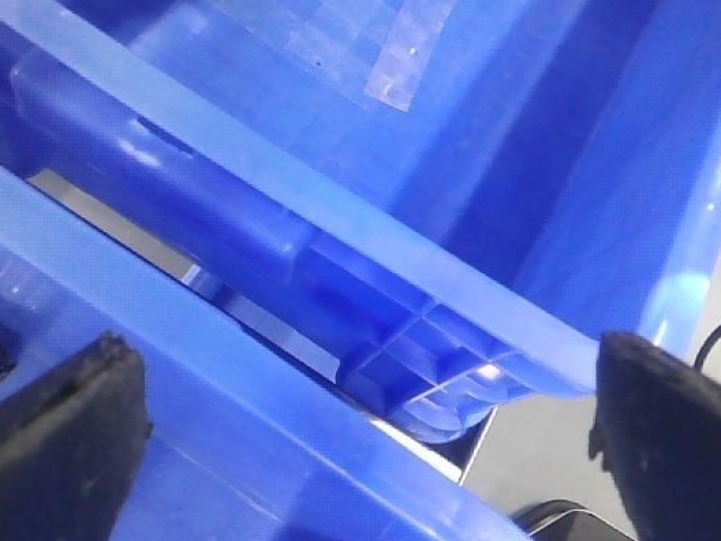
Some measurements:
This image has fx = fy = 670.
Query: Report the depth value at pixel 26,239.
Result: I'd say 16.7 cm.
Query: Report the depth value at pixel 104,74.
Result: I'd say 18.7 cm.
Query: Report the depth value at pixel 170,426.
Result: I'd say 27.0 cm.
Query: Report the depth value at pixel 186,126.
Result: I'd say 18.6 cm.
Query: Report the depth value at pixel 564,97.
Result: I'd say 42.0 cm.
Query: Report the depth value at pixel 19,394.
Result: I'd say 8.0 cm.
